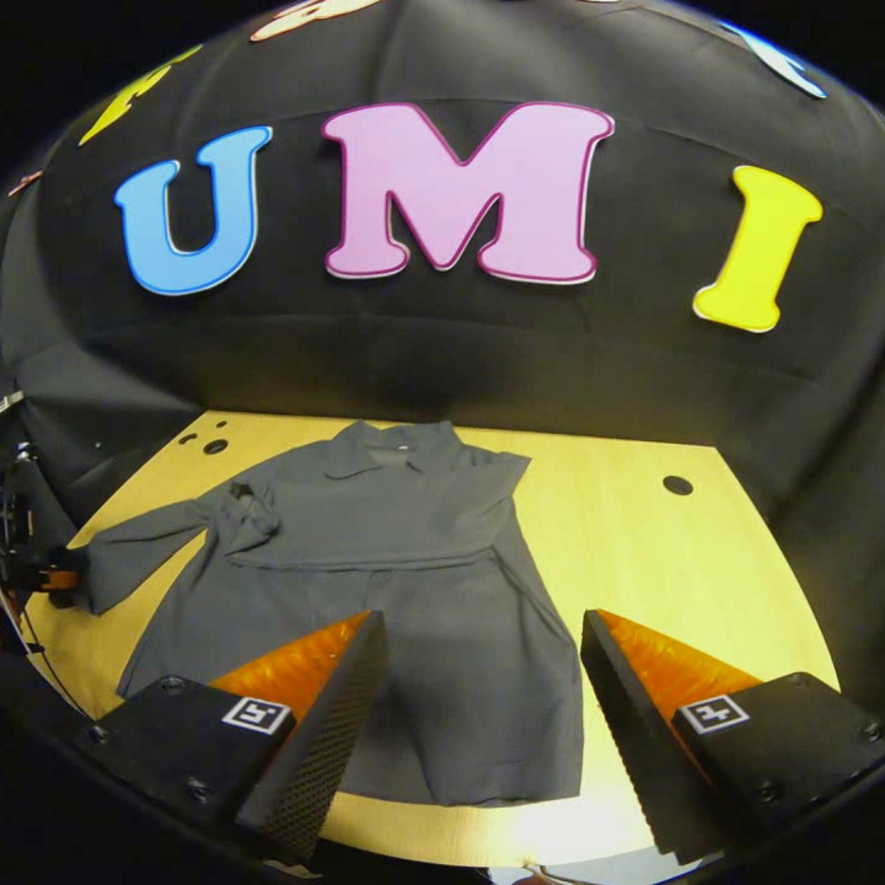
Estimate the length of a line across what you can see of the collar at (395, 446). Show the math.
Real size ≈ 23.4 cm
Edge pixels: (328, 451), (461, 442)
Size in pixels = √((461 - 328)² + (451 - 442)²) = 133 px
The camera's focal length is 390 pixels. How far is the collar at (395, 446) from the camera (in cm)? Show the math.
Depth = focal length × real size / size in pixels = 390 × 23.4 / 133 = 68.6 cm
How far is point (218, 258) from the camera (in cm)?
43.3
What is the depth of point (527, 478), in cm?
61.6
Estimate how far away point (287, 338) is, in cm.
57.8
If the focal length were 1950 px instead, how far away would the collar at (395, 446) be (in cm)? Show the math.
Depth = focal length × real size / size in pixels = 1950 × 23.4 / 133 = 343.1 cm
